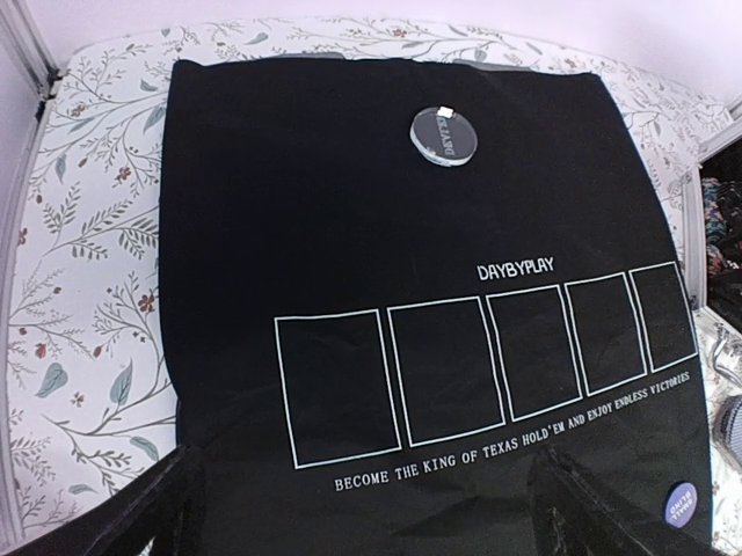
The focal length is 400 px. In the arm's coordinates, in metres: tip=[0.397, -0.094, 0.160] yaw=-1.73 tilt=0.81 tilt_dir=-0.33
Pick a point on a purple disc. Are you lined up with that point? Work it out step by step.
Purple disc: pixel (676, 500)
Where the gripper would land, going straight down: (327, 437)
Offset right in the picture ≈ 0.320 m
Offset up in the picture ≈ -0.099 m
Picture right, in the arm's axes = (cos(yaw), sin(yaw)) = (cos(-1.73), sin(-1.73)) = (-0.159, -0.987)
Picture up, in the arm's axes = (-sin(yaw), cos(yaw)) = (0.987, -0.159)
Move = offset right × picture right + offset up × picture up = 0.320 × (-0.159, -0.987) + (-0.099) × (0.987, -0.159) = (-0.149, -0.300) m
Goal = tip + move = (0.397, -0.094) + (-0.149, -0.300) = (0.248, -0.394) m
Length of the move = √((-0.149)² + (-0.300)²) = 0.335 m
Lined up (within 0.02 m)? 0.335 ≥ 0.02, so no
